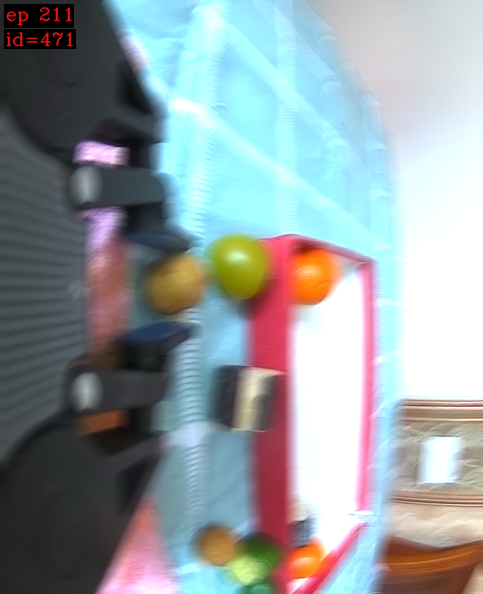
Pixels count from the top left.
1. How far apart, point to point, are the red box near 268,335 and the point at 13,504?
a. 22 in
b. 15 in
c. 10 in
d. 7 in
d. 7 in
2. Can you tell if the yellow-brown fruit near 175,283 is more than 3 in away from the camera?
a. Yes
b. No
a. Yes
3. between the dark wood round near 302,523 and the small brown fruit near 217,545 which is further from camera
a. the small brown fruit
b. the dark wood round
b. the dark wood round
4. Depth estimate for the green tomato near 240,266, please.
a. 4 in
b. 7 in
b. 7 in
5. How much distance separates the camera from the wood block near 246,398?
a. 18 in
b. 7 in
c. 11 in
b. 7 in
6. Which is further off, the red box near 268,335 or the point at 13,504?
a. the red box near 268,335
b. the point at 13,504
a. the red box near 268,335
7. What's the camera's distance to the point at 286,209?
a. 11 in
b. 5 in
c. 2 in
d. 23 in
a. 11 in
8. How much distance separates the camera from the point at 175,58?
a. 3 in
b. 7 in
b. 7 in
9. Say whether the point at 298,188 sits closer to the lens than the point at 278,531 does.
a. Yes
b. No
b. No
